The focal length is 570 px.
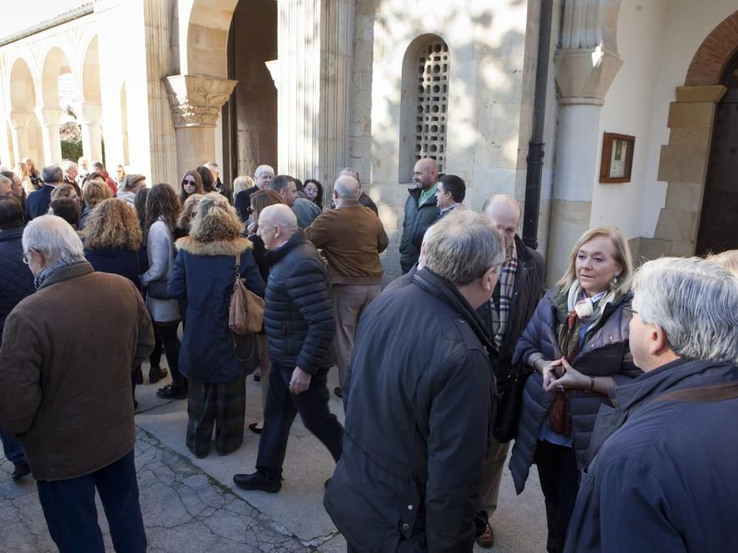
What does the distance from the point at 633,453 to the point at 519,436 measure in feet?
4.58

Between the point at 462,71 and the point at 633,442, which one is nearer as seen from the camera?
the point at 633,442

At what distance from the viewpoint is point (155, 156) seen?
944 centimetres

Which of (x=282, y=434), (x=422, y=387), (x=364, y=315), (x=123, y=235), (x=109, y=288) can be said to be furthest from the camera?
(x=123, y=235)

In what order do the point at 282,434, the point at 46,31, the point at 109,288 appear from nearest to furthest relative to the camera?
the point at 109,288, the point at 282,434, the point at 46,31

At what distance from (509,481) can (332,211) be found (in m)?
2.32

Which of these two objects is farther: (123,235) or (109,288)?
(123,235)

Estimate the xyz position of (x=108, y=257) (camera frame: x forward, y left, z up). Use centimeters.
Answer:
(408, 185, 14)

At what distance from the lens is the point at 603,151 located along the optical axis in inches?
227

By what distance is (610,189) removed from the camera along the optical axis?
6186 millimetres

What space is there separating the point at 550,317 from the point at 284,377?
153 centimetres

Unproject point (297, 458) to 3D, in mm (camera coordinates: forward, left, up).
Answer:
(3820, 476, -1219)

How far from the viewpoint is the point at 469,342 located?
1707mm

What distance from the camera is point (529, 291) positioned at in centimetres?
297

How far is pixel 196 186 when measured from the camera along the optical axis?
5.88 meters

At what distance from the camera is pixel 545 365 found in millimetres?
2385

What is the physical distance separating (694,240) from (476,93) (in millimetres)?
3444

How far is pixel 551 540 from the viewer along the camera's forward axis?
2638mm

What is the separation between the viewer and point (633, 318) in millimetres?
1447

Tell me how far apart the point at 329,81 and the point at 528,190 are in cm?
257

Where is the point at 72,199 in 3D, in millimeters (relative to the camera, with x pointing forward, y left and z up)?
(4426, 2277, 594)

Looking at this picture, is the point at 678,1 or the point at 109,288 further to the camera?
the point at 678,1

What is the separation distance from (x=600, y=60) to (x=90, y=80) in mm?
13209
